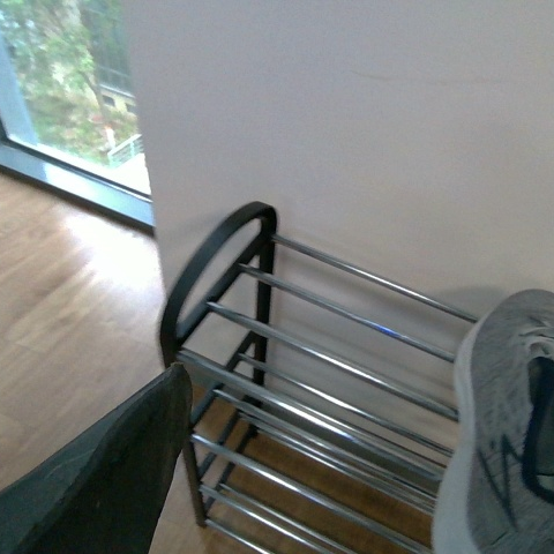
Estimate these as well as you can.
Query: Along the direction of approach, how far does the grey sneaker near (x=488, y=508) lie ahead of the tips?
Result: 3.2in forward.
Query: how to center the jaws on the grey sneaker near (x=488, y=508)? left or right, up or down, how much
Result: About 3.1in to the right and 6.7in down.
